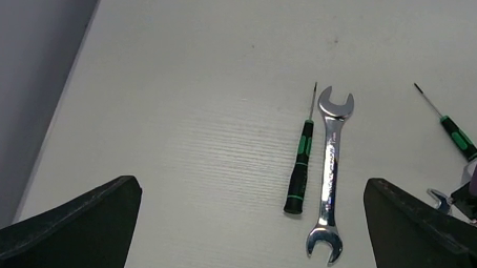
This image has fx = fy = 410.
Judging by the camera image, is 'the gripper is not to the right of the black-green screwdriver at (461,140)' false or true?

True.

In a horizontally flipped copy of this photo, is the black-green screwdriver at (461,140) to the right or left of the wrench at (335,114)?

Left.

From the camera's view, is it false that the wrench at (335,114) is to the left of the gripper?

Yes.

